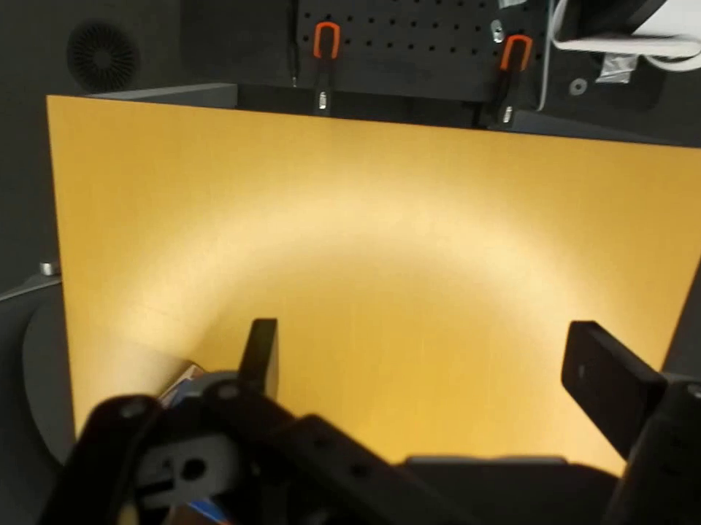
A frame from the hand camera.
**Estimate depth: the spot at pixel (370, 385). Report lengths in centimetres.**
85.3 cm.

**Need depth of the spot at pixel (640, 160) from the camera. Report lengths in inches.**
28.0 in.

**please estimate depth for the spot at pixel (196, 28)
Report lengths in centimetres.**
67.2 cm.

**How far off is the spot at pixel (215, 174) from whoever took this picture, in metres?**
0.746 m.

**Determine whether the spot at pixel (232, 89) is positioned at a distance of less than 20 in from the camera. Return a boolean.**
False

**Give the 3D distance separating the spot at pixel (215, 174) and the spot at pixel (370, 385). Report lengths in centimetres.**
40.4 cm.

